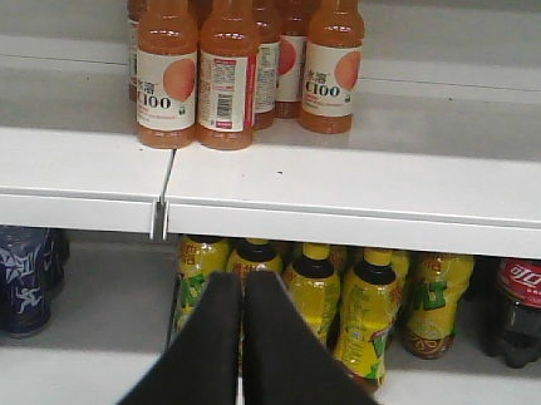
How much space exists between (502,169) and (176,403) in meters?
0.67

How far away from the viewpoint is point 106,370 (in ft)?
2.56

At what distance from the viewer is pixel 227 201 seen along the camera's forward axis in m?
0.58

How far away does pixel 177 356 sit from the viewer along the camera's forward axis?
0.09m

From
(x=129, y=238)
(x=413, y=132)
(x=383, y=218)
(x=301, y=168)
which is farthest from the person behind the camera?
(x=129, y=238)

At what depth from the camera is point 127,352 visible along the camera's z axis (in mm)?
810

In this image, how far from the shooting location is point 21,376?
75.9 cm

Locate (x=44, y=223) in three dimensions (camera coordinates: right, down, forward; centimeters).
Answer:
(-20.8, 2.0, 56.6)

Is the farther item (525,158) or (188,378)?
(525,158)

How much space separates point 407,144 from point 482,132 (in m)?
0.12

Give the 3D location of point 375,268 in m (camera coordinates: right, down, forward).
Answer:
(0.117, 0.074, 0.705)

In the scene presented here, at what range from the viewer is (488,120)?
814mm

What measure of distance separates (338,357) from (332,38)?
37.8cm

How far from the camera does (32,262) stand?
77.7 centimetres

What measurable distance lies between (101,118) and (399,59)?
0.42 m

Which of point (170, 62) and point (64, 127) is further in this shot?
point (64, 127)

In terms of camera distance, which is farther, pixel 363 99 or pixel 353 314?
pixel 363 99

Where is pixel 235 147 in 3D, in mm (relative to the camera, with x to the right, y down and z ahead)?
(-38, -60, 669)

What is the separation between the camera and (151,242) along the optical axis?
1.00 metres

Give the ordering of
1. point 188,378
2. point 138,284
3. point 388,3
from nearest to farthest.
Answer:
point 188,378
point 388,3
point 138,284

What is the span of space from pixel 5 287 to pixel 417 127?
1.806 ft

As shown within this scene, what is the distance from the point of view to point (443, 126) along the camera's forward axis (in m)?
0.79

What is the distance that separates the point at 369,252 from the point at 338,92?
0.18 m
